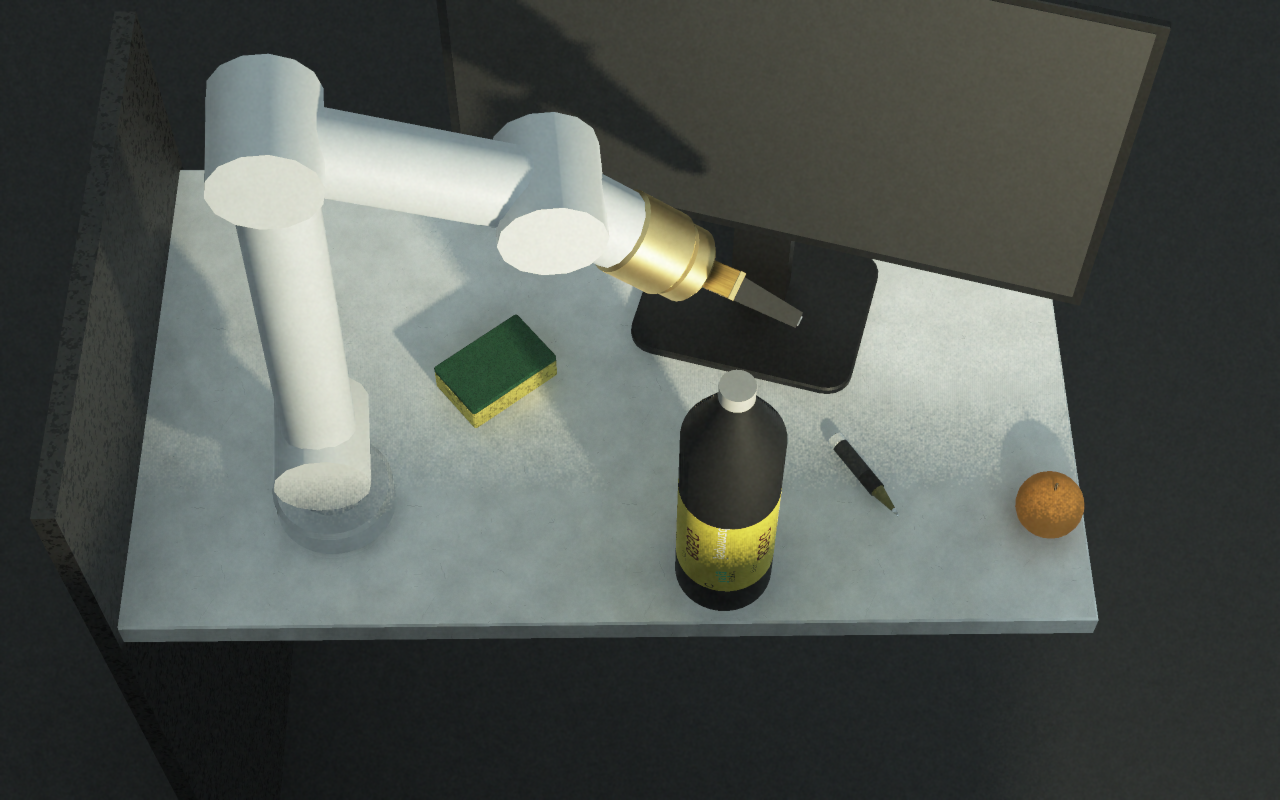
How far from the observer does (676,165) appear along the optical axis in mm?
1851

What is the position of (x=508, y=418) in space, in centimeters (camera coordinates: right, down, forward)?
(-12.5, 1.8, 193.9)

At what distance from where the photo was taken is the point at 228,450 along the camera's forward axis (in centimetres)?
192.0

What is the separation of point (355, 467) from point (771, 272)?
1.531 feet

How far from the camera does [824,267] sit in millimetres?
2021

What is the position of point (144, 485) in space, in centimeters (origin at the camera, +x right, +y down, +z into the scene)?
(-46.3, 8.0, 189.9)

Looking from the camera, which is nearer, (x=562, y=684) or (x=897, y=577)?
(x=897, y=577)

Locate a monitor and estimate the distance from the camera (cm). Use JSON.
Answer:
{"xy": [829, 144], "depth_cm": 176.8}

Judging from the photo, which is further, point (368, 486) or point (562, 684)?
point (562, 684)

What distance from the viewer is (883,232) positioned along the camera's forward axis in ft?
6.069

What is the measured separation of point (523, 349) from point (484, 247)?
154 mm

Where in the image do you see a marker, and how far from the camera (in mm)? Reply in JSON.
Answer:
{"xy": [860, 470], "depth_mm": 1893}

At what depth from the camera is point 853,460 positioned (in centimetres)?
189.8

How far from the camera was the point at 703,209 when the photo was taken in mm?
1895

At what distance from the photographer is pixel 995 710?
2738 mm

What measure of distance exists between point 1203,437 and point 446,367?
1444 mm

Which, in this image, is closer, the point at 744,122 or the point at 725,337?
the point at 744,122

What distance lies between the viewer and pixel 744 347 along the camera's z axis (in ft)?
6.465

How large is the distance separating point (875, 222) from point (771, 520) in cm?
30.5
